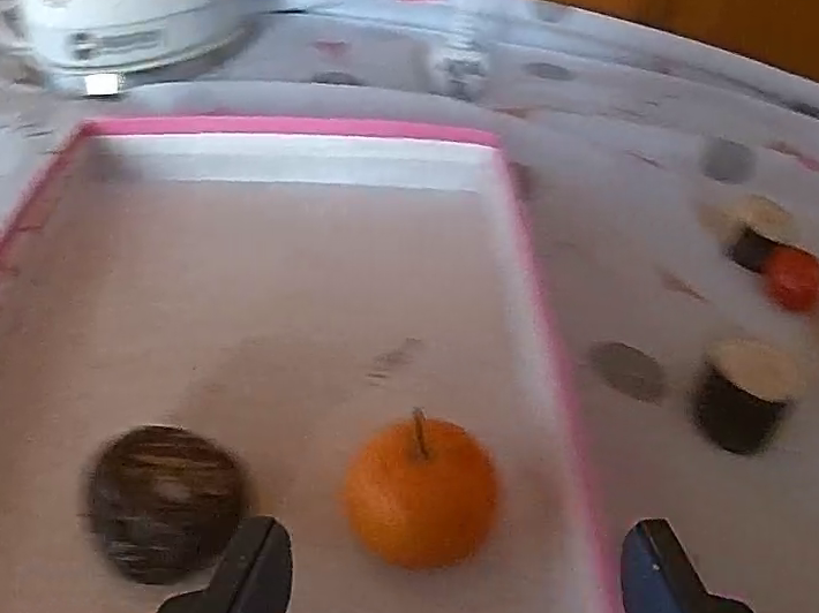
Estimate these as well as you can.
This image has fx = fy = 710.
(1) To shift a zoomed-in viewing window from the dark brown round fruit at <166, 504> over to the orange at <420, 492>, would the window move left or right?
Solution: right
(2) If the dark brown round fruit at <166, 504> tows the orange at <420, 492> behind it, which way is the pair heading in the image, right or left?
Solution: left
